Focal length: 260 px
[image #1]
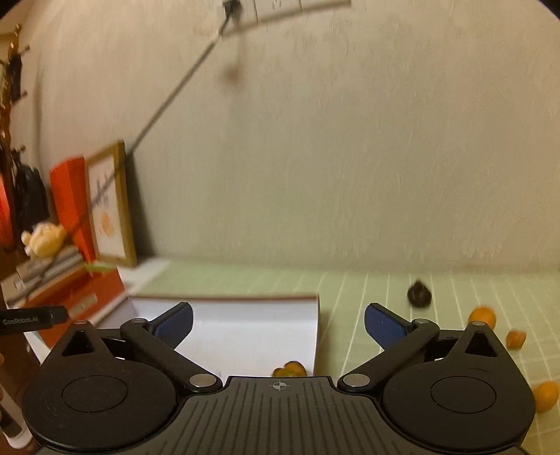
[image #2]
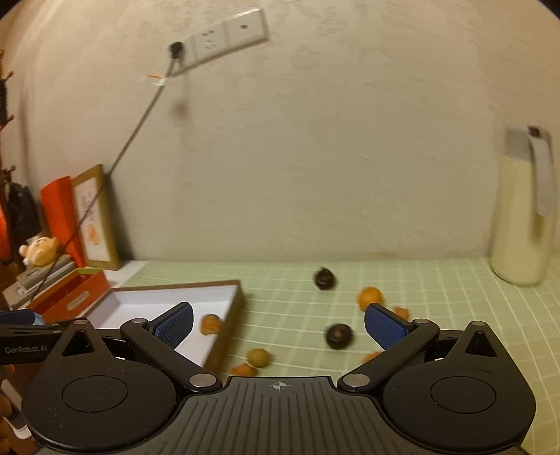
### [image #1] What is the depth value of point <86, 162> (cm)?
About 65.8 cm.

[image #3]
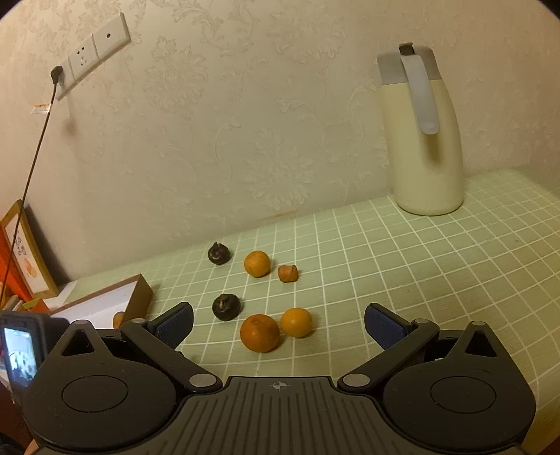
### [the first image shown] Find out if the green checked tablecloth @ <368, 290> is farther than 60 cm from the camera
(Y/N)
N

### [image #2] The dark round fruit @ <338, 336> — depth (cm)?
Depth: 31.9 cm.

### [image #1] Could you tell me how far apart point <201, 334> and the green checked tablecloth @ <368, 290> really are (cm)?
Approximately 26.3 cm.

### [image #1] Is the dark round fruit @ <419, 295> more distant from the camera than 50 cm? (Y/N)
N

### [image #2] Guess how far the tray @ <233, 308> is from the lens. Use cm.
Approximately 40.5 cm.

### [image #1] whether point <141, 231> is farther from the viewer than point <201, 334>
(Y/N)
Y

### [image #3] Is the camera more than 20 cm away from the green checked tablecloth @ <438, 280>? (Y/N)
Y

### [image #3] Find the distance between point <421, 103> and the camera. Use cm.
The depth is 25.7 cm.

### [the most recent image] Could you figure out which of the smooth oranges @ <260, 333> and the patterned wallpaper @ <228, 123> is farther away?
The patterned wallpaper, it's more distant.

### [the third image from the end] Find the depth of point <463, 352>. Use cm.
Close to 6.0 cm.

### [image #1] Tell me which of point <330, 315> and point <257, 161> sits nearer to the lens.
Closer: point <330, 315>

